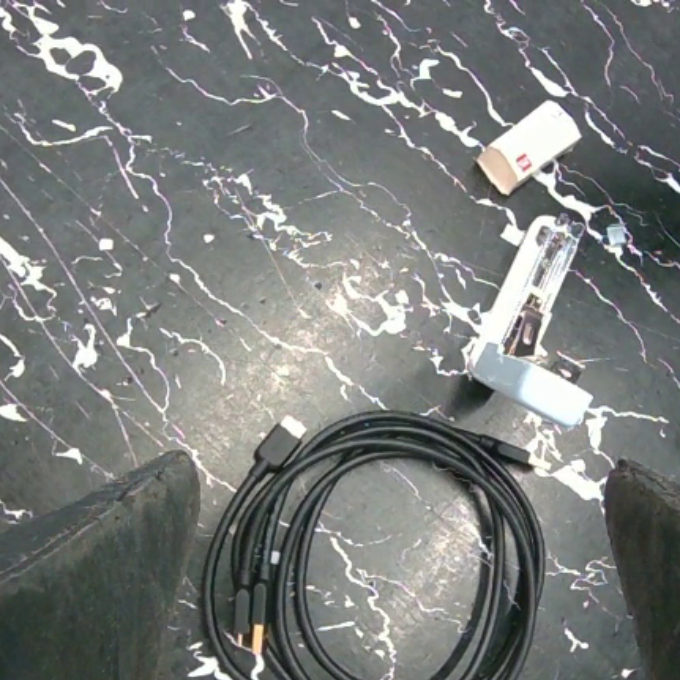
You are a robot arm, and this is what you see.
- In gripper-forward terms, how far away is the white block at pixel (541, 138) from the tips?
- roughly 26.8 centimetres
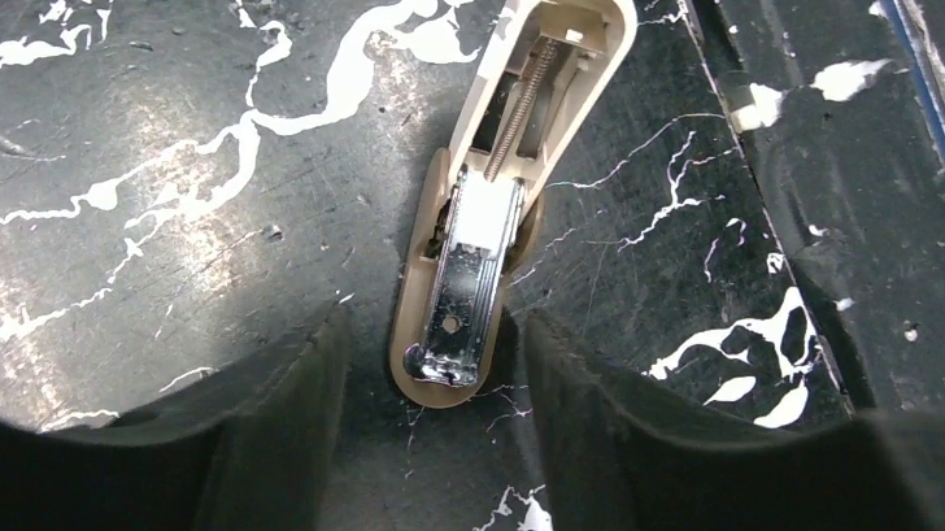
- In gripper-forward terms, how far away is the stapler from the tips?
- roughly 1.3 centimetres
